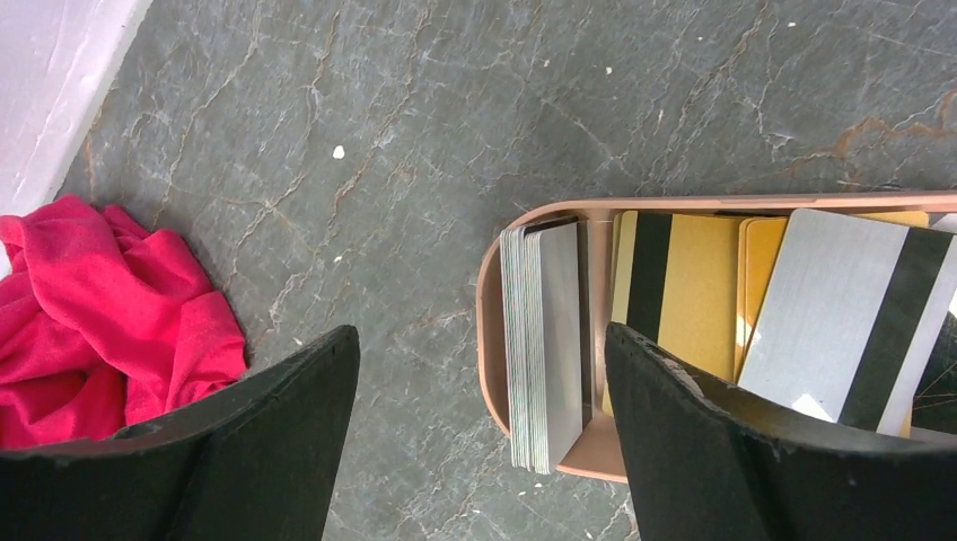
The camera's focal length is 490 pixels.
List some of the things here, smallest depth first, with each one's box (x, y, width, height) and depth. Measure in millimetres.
silver card: [738, 210, 219, 225]; 160 mm
gold card: [734, 211, 195, 170]; 163 mm
silver card: [527, 223, 56, 250]; 170 mm
gold card: [611, 212, 132, 169]; 181 mm
red cloth: [0, 196, 246, 253]; 272 mm

